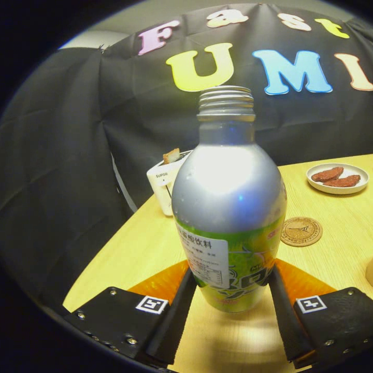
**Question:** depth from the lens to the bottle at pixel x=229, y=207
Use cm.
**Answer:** 6.8

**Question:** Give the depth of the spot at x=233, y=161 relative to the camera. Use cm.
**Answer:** 7.3

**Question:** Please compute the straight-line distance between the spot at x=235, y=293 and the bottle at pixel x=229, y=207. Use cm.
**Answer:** 8.2

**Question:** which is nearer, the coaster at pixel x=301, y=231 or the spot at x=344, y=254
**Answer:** spot at x=344, y=254

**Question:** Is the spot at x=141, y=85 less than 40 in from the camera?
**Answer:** yes

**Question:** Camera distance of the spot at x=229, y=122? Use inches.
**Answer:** 2.8

